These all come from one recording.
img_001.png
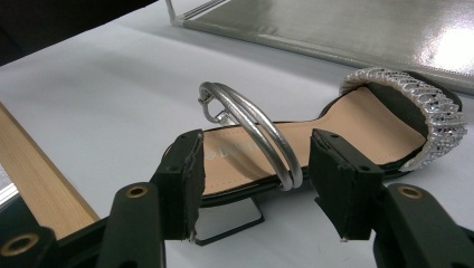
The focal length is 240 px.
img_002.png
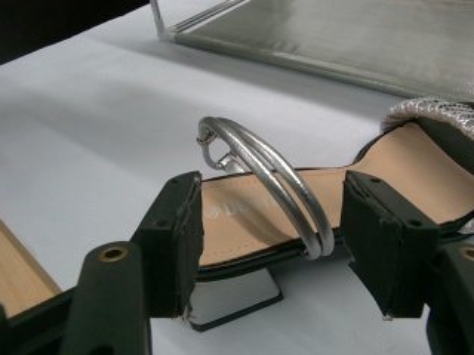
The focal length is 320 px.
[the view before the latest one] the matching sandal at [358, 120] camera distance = 20.0 centimeters
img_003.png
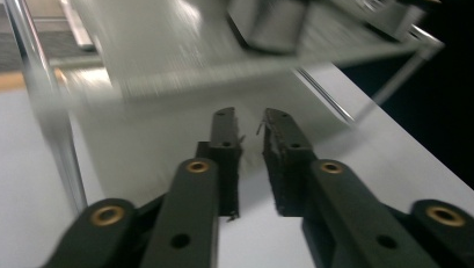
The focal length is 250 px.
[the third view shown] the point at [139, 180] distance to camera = 28.4 centimeters
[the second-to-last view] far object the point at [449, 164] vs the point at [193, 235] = The point at [449, 164]
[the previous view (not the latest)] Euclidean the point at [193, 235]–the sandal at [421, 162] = 17.6 centimeters
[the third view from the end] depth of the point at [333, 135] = 9.4 centimeters
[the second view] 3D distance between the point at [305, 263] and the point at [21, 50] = 128.5 centimeters
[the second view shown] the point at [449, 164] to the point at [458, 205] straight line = 3.3 centimeters
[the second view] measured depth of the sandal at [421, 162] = 20.1 centimeters
